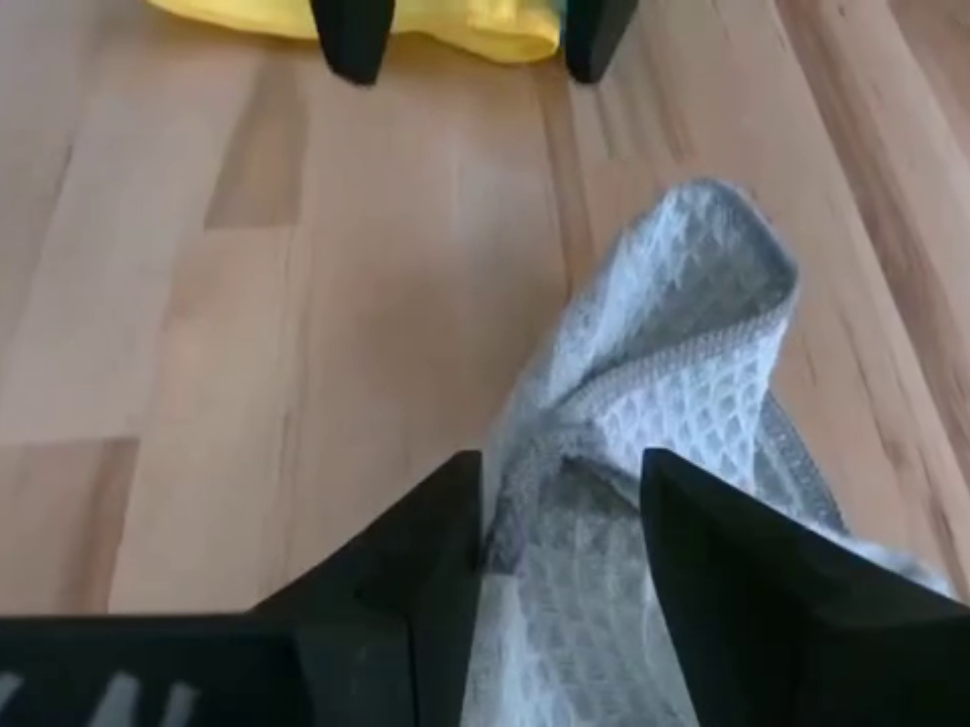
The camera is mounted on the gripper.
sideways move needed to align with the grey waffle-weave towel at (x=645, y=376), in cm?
right: 1.9 cm

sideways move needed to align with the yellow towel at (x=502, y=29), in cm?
left: 1.2 cm

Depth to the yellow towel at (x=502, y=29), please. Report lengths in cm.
22.8 cm

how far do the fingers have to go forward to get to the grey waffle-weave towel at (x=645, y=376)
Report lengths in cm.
3.3 cm

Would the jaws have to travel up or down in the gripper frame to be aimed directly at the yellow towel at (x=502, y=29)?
up

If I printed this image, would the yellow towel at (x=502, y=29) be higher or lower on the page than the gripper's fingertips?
higher

